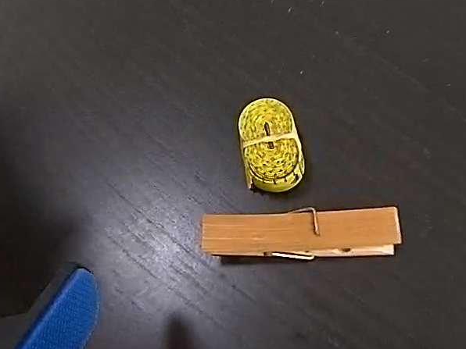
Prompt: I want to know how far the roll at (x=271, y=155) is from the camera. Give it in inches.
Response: 6 inches.

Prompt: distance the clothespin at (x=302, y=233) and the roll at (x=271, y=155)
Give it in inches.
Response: 1 inch.

